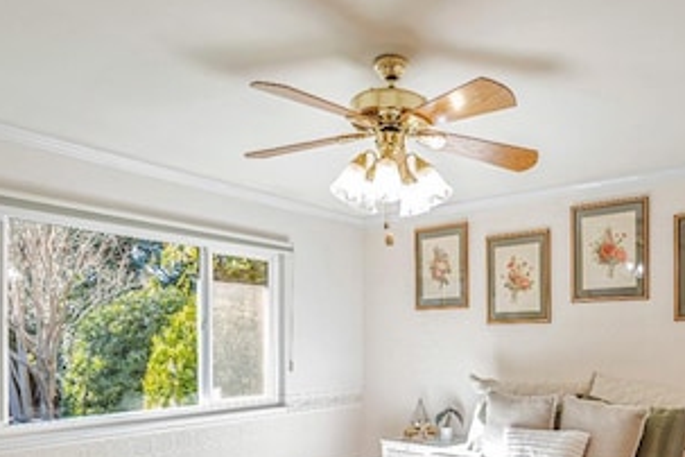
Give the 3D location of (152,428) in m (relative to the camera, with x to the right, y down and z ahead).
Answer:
(-1.14, 1.24, 3.79)

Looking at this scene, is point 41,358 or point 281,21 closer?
point 281,21

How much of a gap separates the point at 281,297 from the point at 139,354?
1139 millimetres

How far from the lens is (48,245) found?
3.67 meters

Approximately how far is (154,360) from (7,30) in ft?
7.18

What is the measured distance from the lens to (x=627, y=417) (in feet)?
10.0

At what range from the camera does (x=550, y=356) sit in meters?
4.10

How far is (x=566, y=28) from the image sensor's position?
2.14 m

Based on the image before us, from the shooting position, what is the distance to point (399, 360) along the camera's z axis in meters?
4.97

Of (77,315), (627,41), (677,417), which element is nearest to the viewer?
(627,41)

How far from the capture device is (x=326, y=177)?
413 centimetres

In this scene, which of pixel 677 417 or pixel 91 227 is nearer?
pixel 677 417

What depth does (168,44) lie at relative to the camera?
2.45 meters

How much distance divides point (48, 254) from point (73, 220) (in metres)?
0.23

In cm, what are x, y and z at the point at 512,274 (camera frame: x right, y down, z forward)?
(127, 36, 440)

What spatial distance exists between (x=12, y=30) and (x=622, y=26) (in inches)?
82.9

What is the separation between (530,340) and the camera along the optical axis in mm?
4232

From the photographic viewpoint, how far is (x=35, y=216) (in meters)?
3.53

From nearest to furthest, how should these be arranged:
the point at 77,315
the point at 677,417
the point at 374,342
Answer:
the point at 677,417 < the point at 77,315 < the point at 374,342

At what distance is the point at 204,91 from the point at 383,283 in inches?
109

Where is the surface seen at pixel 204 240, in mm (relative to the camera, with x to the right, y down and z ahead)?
(-880, 117, 4245)

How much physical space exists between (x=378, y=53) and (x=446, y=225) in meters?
2.62
